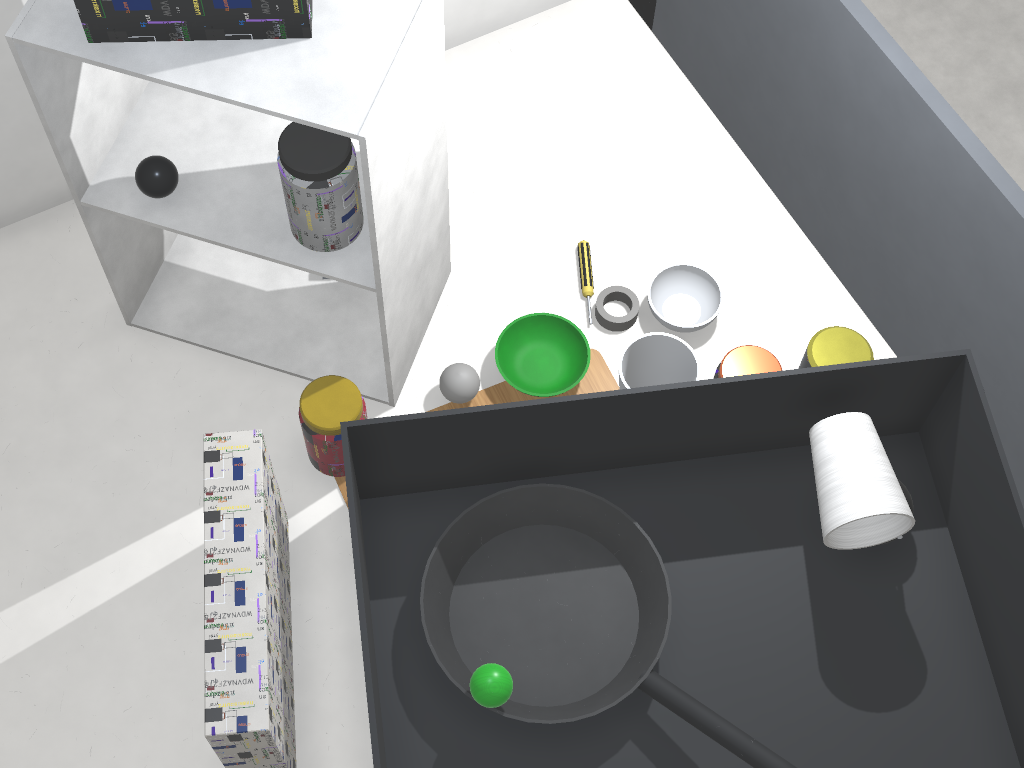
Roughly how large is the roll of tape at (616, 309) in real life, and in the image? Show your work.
Physical span: about 4.7 cm
Edge pixels: (595, 309), (638, 309)
Span in pixels = 638 - 595 = 43 px
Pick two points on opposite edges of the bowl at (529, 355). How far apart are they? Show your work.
Physical span: about 10.1 cm
Edge pixels: (495, 355), (590, 355)
Span in pixels = 590 - 495 = 95 px
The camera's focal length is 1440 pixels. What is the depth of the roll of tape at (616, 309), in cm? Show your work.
Depth = focal length * physical span / span in pixels = 1440 * 4.7 / 43 = 157.4 cm
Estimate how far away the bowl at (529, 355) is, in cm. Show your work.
Depth = focal length * physical span / span in pixels = 1440 * 10.1 / 95 = 153.1 cm
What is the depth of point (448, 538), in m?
1.41
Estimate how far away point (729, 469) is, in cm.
149.4
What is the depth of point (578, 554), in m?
1.44
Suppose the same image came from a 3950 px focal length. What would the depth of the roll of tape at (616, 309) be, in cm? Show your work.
Depth = focal length * physical span / span in pixels = 3950 * 4.7 / 43 = 431.7 cm
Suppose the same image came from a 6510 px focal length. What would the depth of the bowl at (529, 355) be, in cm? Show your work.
Depth = focal length * physical span / span in pixels = 6510 * 10.1 / 95 = 692.1 cm
